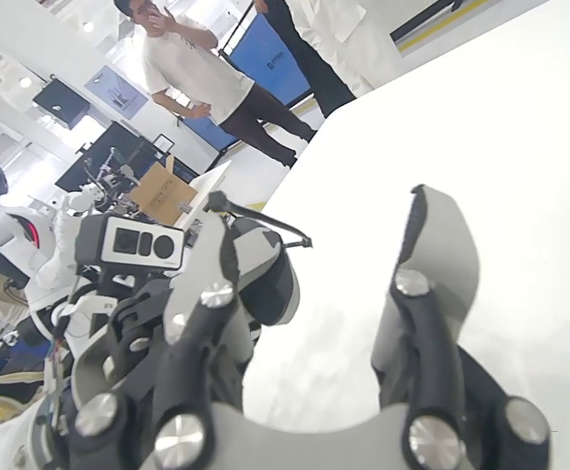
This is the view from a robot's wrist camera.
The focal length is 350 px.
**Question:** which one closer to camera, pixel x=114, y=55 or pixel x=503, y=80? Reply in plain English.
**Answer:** Pixel x=503, y=80 is closer.

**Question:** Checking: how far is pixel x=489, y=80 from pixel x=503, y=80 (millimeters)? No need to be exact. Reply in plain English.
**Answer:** The distance is about 21 mm.

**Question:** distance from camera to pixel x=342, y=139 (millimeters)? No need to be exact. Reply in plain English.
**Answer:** Roughly 573 mm from the viewpoint.

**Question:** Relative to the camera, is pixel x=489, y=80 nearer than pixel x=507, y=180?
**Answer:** No.

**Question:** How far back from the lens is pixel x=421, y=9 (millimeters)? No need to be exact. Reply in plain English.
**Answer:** About 2128 mm from the camera.

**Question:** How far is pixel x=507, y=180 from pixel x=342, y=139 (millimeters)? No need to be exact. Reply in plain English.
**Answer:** Roughly 361 mm in a straight line.

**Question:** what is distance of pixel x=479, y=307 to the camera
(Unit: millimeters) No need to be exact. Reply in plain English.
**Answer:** Close to 204 mm.

